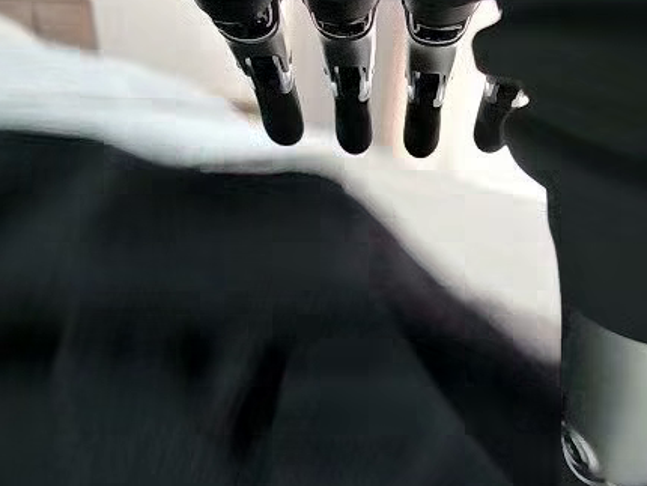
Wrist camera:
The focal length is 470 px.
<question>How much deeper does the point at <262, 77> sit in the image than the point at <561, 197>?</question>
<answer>10.3 cm</answer>
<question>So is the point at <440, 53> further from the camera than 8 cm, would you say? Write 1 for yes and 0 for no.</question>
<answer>1</answer>
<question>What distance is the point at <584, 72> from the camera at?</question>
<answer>5.0 cm</answer>
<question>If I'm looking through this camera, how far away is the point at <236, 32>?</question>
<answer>14.0 cm</answer>
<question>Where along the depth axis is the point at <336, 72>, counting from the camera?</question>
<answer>17.8 cm</answer>
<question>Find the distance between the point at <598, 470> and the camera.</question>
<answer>8.0 cm</answer>
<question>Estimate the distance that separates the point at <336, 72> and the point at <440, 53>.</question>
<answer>4.1 cm</answer>
